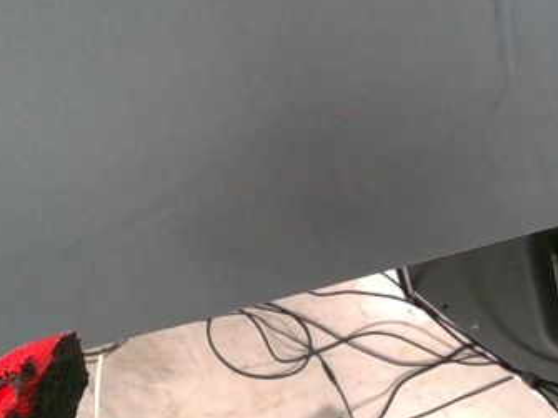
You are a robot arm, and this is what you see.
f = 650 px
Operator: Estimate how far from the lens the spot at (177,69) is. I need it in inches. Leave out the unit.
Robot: 11.2
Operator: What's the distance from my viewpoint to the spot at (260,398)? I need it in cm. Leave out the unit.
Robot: 162.3
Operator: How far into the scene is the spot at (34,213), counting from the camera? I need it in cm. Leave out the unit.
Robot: 31.5
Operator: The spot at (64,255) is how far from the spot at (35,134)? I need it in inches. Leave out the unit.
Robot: 2.4
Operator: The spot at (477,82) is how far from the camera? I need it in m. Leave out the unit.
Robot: 0.278
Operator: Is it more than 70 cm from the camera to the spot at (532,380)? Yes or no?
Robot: yes
